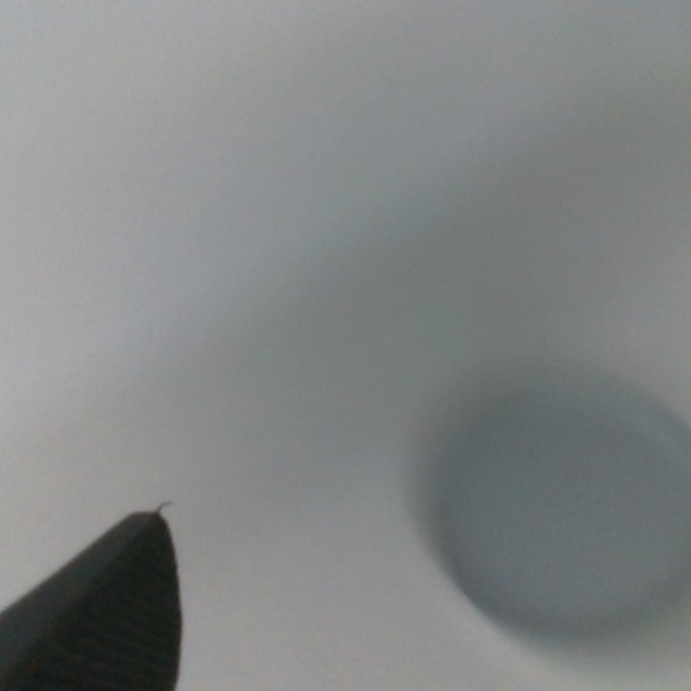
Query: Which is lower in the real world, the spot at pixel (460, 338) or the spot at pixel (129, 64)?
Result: spot at pixel (460, 338)
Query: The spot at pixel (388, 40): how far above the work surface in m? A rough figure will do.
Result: 0.20
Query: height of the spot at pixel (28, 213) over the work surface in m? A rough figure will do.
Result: 0.19
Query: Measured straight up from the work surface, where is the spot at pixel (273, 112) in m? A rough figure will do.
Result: 0.19
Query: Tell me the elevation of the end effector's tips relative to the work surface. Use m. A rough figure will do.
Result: 0.38
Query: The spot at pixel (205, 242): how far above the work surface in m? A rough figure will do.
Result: 0.12
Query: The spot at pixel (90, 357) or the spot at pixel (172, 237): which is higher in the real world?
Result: spot at pixel (172, 237)
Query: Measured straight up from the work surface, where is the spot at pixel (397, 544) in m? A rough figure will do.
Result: 0.00
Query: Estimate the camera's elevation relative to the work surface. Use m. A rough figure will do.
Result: 0.48
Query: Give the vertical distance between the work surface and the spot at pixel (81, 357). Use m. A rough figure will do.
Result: 0.07
